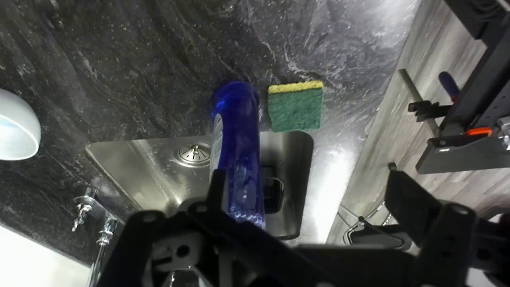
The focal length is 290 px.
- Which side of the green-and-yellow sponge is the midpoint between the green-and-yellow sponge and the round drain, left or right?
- Left
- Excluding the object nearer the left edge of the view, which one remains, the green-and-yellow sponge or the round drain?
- The green-and-yellow sponge
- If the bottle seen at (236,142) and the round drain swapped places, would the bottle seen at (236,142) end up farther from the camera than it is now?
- Yes
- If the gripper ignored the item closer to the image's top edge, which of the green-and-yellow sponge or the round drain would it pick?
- The round drain
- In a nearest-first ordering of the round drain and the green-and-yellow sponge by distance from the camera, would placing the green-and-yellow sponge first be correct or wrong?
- Correct
